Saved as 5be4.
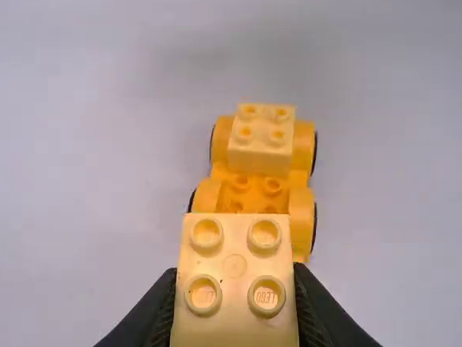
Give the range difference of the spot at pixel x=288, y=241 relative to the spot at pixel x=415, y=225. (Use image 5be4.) -7.8 centimetres
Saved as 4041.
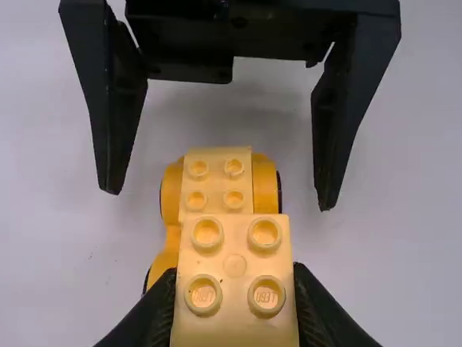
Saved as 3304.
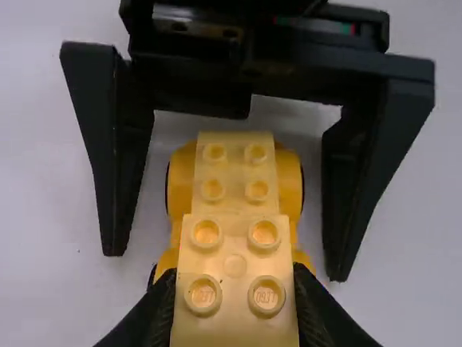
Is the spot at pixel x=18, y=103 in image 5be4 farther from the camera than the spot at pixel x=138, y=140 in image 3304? Yes
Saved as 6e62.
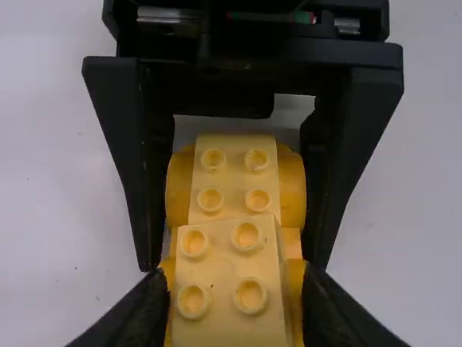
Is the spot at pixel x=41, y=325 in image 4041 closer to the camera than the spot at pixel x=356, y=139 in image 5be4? Yes
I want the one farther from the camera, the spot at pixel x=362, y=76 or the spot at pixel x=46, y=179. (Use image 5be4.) The spot at pixel x=362, y=76
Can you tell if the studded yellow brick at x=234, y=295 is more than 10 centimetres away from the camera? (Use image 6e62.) No
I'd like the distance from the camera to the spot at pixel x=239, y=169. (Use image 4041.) 14.3 centimetres
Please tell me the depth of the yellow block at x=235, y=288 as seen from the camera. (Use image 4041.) 8.3 centimetres
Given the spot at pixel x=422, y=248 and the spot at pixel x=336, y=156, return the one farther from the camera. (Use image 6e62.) The spot at pixel x=422, y=248
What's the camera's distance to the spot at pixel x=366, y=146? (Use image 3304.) 11.7 centimetres
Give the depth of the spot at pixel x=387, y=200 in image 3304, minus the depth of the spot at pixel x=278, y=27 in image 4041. 2.4 centimetres
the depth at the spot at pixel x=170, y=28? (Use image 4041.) 15.0 centimetres
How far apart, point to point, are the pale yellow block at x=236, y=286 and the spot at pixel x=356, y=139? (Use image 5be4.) 15.9 centimetres
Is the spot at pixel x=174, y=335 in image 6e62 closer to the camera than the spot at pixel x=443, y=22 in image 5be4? Yes
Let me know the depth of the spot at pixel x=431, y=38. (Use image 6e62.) 21.5 centimetres
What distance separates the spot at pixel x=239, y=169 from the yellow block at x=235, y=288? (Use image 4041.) 6.8 centimetres
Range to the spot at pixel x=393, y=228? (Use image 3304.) 15.2 centimetres
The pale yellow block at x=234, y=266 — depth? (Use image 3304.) 8.6 centimetres
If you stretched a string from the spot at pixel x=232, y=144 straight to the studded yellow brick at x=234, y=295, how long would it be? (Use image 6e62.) 5.9 centimetres
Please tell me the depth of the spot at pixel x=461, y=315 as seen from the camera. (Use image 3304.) 13.2 centimetres
